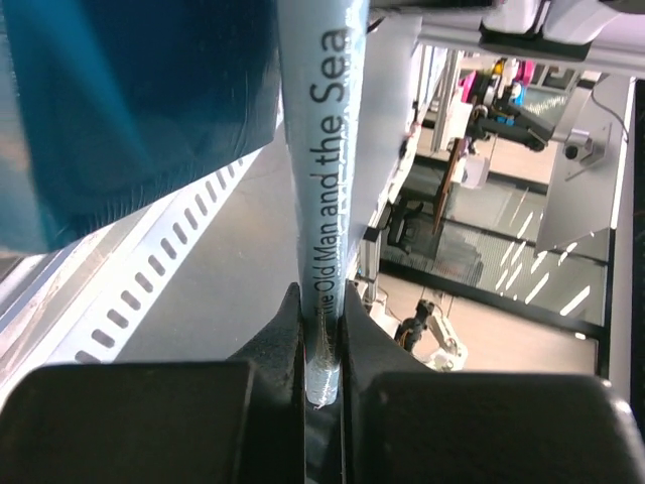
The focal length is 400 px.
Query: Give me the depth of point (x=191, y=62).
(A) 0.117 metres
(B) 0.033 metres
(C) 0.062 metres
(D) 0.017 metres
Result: (A)
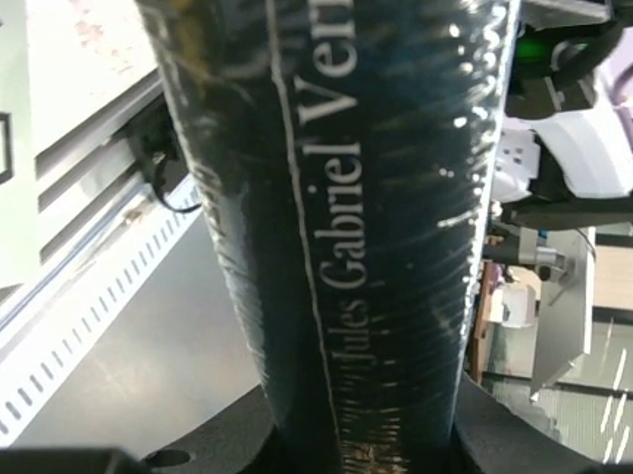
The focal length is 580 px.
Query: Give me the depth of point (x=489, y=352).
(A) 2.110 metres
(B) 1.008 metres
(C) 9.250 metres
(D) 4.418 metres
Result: (D)
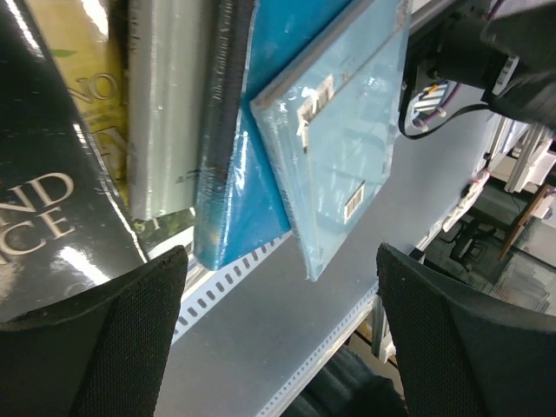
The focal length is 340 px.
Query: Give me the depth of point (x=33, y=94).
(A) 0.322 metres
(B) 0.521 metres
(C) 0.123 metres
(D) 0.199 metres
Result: (C)
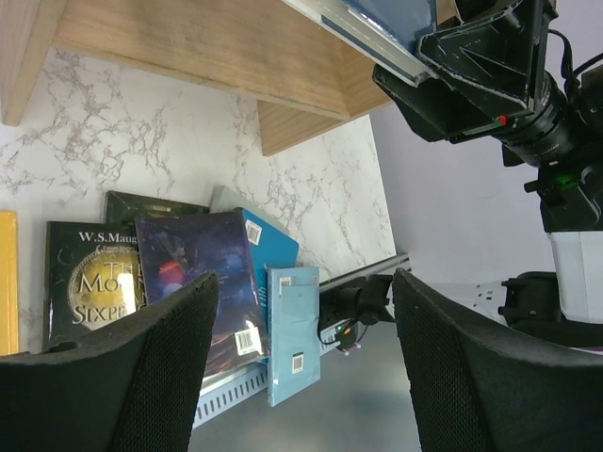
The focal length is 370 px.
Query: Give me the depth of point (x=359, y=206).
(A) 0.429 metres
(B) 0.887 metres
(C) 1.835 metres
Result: (B)
